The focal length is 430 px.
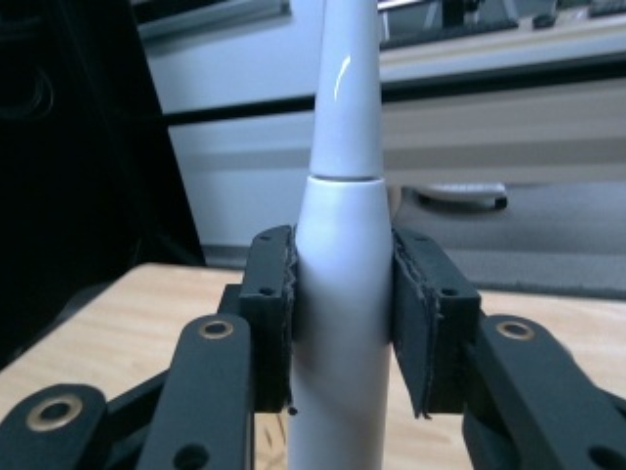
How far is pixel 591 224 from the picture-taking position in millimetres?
1544

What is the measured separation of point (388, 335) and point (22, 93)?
150.2 centimetres

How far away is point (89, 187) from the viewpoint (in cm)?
144.7

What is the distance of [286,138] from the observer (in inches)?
57.25

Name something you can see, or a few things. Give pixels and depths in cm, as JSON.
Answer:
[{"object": "toothbrush", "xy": [343, 294], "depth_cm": 9.2}]

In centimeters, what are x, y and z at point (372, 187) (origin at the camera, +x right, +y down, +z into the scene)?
(1.3, -1.0, 9.2)

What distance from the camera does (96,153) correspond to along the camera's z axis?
1424 mm

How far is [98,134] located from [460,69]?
1129 mm

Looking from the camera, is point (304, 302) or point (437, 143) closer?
point (304, 302)

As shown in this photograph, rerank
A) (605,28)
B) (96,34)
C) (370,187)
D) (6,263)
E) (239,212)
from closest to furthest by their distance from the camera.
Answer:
(370,187) < (605,28) < (6,263) < (96,34) < (239,212)

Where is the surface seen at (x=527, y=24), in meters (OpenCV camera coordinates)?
(0.636, -0.626, 1.272)

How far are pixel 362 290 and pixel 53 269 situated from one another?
153.6cm

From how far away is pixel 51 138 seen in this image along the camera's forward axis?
1317 millimetres

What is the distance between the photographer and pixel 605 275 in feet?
4.269

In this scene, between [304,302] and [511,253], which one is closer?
[304,302]

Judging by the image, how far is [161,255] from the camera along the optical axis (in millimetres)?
1617

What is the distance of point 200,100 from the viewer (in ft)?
4.959

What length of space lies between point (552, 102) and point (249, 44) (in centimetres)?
90.3
